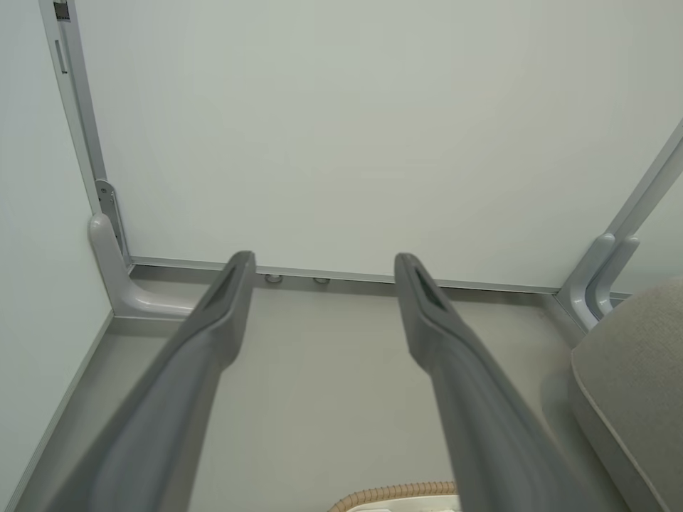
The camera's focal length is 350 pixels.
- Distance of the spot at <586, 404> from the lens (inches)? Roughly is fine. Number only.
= 22
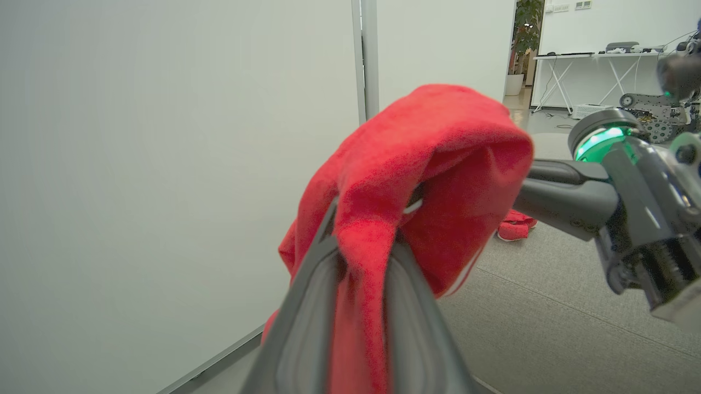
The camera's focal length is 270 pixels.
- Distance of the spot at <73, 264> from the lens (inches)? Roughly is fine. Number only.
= 16
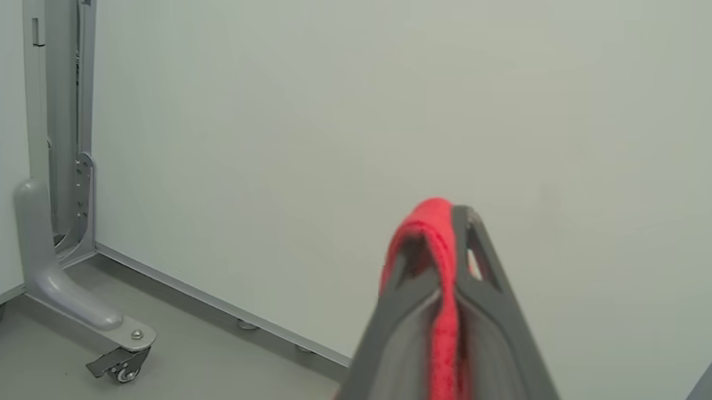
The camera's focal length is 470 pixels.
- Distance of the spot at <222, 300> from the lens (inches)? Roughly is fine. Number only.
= 33
